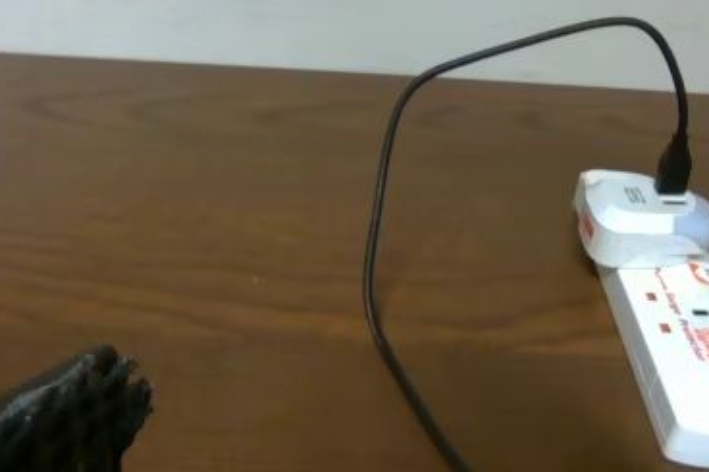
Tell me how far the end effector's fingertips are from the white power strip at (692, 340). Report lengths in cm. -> 24.4 cm
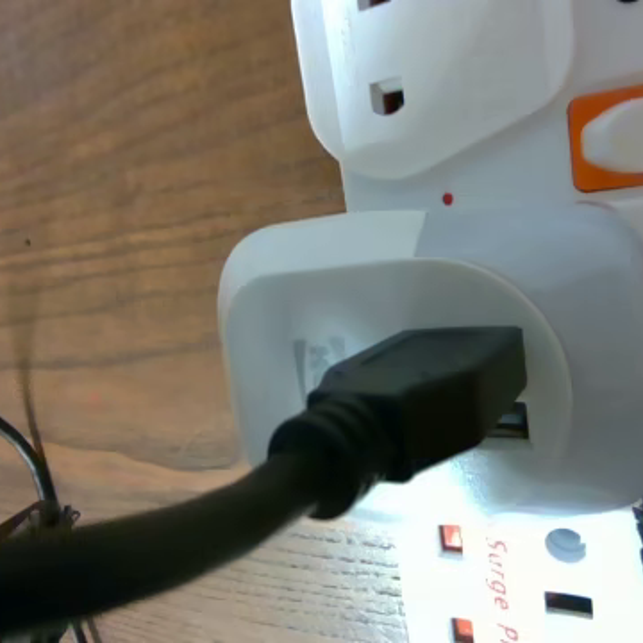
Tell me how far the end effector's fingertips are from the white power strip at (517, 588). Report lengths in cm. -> 4.4 cm
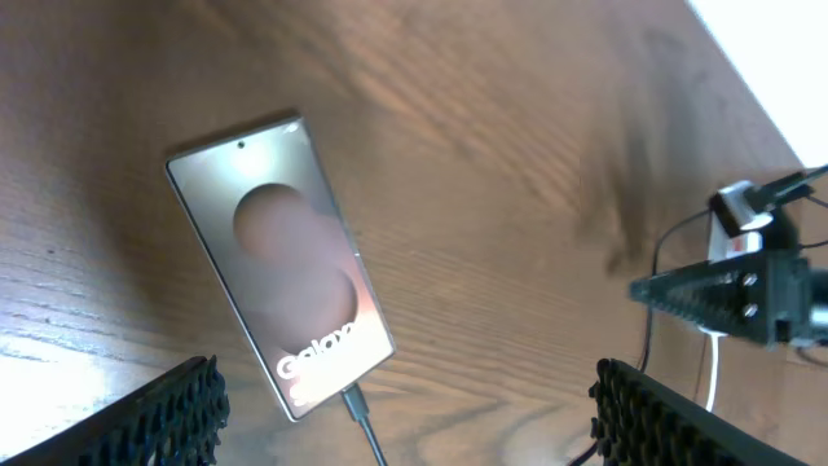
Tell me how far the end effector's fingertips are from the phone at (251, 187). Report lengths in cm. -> 17.2 cm
